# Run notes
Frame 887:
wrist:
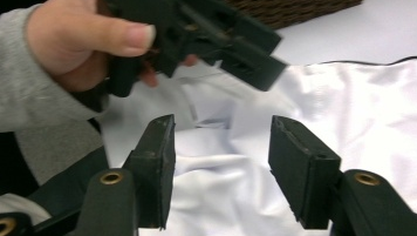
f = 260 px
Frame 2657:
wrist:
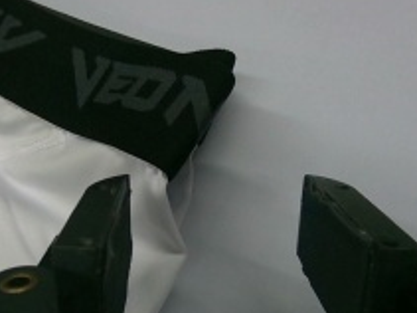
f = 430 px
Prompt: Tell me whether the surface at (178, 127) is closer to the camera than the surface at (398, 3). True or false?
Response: true

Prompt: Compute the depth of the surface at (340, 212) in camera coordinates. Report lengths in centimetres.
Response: approx. 8.4cm

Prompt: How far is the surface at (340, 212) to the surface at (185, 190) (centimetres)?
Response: approx. 6.7cm

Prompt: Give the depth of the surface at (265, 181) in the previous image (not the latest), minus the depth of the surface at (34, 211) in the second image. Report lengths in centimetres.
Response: 6.1cm

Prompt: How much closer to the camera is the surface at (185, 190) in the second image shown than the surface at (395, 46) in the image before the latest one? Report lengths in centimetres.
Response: 16.8cm

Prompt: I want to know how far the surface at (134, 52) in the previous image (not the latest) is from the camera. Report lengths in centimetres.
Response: approx. 16.0cm

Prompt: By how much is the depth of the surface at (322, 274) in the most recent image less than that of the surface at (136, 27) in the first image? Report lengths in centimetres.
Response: 6.7cm

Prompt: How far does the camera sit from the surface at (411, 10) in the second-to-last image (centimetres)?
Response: approx. 36.2cm

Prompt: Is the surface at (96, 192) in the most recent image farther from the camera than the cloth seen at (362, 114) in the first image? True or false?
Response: false

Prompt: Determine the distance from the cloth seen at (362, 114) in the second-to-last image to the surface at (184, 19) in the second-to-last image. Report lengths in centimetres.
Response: approx. 15.8cm

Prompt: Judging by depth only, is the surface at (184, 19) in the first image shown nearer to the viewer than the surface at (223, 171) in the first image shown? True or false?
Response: true

